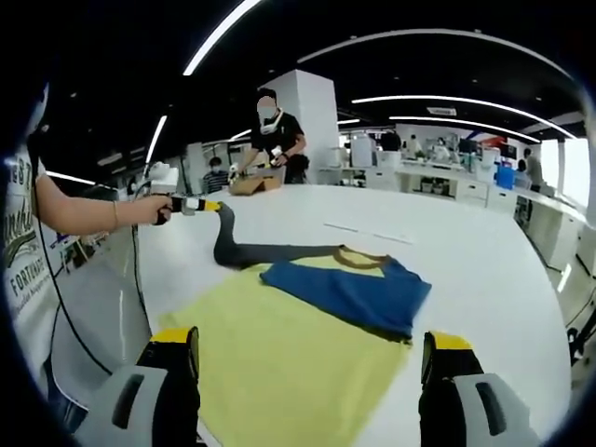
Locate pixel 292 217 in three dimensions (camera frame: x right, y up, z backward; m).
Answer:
(-0.052, 0.083, -0.725)

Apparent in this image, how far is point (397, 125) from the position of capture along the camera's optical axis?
4897 millimetres

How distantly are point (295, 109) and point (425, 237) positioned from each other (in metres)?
3.009

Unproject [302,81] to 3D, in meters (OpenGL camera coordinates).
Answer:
(-0.079, 2.566, -2.434)

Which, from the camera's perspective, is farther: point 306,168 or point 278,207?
point 306,168

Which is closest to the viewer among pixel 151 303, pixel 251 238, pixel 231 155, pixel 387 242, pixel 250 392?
pixel 250 392

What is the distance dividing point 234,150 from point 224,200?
4.920 meters

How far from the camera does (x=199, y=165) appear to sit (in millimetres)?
4717

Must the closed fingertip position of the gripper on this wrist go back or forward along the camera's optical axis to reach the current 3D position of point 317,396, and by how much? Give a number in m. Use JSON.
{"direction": "forward", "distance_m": 0.041}

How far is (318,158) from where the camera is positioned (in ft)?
9.700

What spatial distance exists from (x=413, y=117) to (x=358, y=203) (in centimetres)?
577.7

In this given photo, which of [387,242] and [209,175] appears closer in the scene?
[387,242]

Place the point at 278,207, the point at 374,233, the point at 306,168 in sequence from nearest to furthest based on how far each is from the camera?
the point at 374,233 < the point at 278,207 < the point at 306,168

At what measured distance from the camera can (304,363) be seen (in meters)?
0.213

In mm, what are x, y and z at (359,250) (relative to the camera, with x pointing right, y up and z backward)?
(125, -24, -457)

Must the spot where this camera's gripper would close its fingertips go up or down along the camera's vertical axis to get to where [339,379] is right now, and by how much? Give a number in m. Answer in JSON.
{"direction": "down", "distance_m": 0.106}

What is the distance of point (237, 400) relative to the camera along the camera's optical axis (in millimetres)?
163

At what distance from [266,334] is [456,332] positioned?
28.2cm

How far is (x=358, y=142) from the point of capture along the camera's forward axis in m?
2.293

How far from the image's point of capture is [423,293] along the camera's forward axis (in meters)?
0.284

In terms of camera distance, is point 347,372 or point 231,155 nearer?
point 347,372

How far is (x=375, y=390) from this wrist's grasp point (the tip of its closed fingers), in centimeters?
13.4

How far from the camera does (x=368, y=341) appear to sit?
0.229m

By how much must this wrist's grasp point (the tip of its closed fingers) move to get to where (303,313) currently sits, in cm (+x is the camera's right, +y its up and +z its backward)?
(-1.7, -5.9, -16.7)

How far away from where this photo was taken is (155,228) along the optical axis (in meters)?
0.898

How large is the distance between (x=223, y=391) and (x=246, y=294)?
19.3 cm

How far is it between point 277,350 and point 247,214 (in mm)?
701
